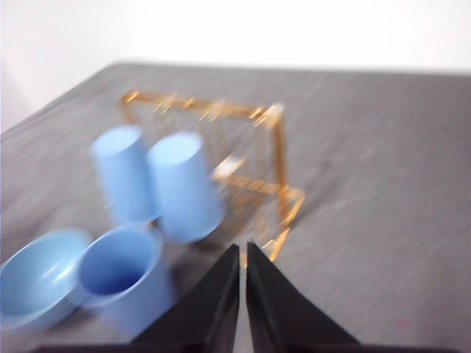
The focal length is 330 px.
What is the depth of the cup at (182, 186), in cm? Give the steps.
Physical span ~ 13.0 cm
Edge pixels: (166, 136), (199, 239)
Apparent span = sqrt((199 - 166)**2 + (239 - 136)**2) = 108 px
Depth = focal length * physical span / apparent span = 330 * 13.0 / 108 = 39.7 cm
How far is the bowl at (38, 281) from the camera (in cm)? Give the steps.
Physical span ~ 11.9 cm
Edge pixels: (45, 234), (45, 328)
Apparent span = 328 - 234 = 94 px
Depth = focal length * physical span / apparent span = 330 * 11.9 / 94 = 41.8 cm
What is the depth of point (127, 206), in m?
0.421
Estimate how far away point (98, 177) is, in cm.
60.6
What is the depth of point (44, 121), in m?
0.823
